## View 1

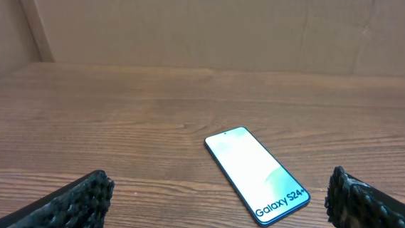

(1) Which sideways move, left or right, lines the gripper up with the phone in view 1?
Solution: Right
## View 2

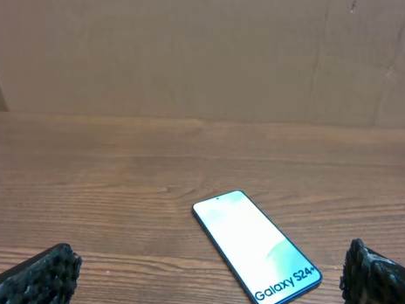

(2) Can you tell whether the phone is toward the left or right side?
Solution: Right
